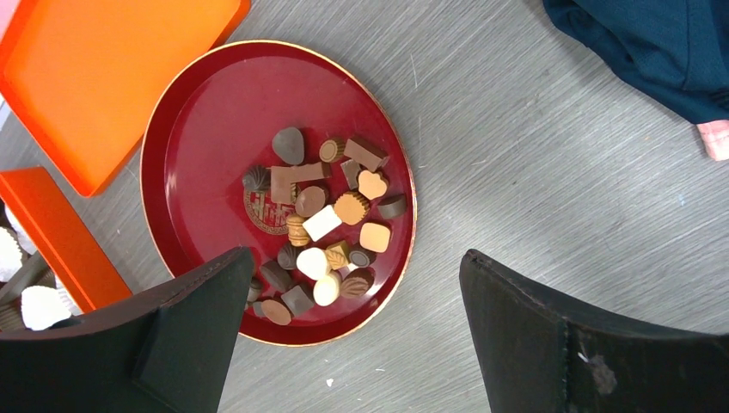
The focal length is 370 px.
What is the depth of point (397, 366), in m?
0.387
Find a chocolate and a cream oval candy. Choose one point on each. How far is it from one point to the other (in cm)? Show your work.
Chocolate: pixel (287, 144), depth ≈ 34.2 cm
Cream oval candy: pixel (312, 262), depth ≈ 36.3 cm
Gap across the image ≈ 11.4 cm
Depth gap = 36.3 - 34.2 = 2.1 cm
Total distance = sqrt(gap across the image^2 + depth gap^2) = sqrt(11.4^2 + 2.1^2) = 11.6 cm
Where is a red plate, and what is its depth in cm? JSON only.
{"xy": [261, 86], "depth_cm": 35.9}
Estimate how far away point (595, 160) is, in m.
0.290
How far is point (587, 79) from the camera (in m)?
0.280
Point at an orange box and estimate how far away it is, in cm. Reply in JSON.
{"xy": [94, 53], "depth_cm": 41.1}
